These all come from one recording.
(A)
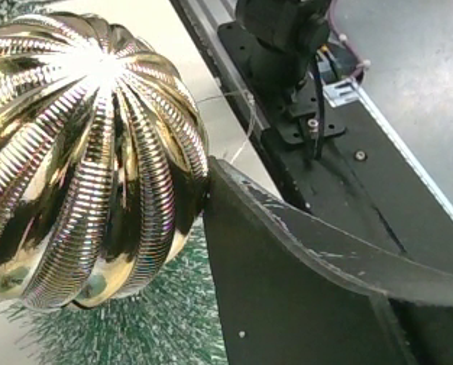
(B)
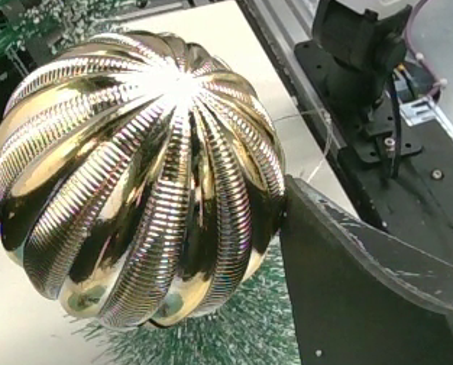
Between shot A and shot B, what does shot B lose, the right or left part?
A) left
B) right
B

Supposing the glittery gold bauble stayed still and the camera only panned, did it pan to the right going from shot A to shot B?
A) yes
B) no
B

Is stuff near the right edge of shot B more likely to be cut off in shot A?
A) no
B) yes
A

